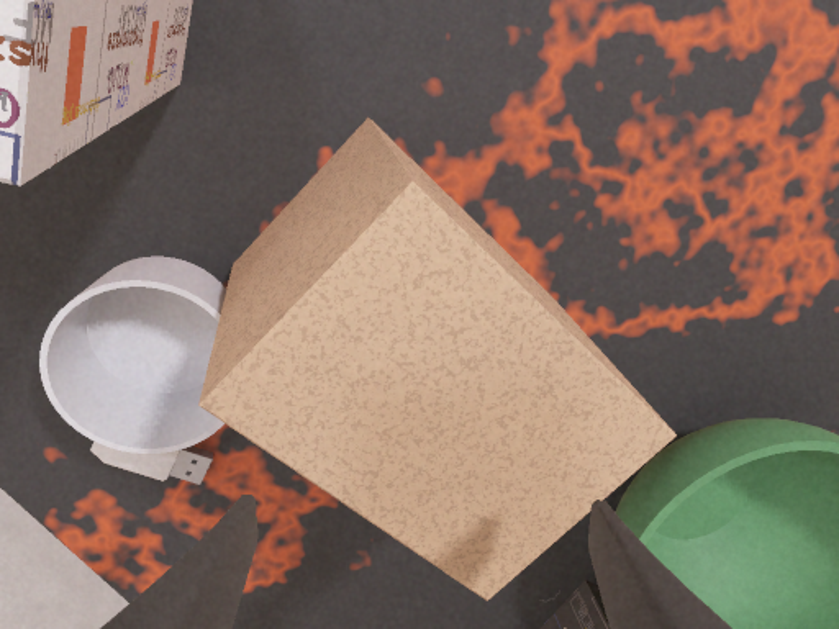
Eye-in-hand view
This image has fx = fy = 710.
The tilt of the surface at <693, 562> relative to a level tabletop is 40 degrees.
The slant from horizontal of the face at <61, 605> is 0 degrees.
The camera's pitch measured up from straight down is 25 degrees.
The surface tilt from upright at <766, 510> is 51 degrees.
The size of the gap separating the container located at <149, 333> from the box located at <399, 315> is 0.4 cm.
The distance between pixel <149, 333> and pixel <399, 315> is 12.3 cm.
